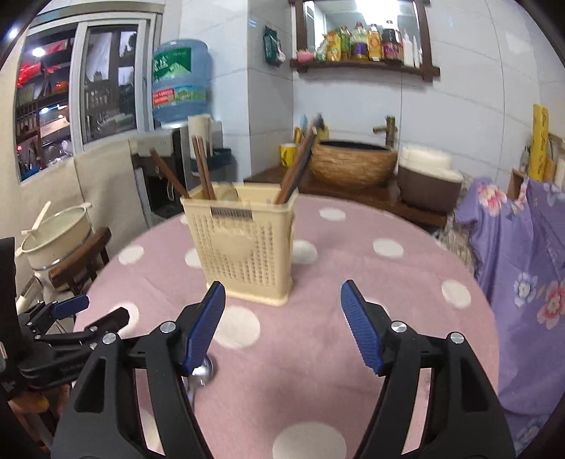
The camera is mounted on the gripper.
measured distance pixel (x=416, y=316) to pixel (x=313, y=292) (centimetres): 16.9
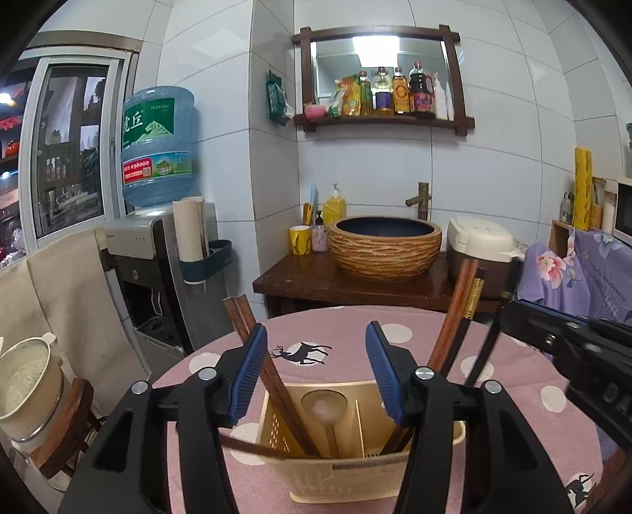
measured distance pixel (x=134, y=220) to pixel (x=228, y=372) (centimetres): 70.5
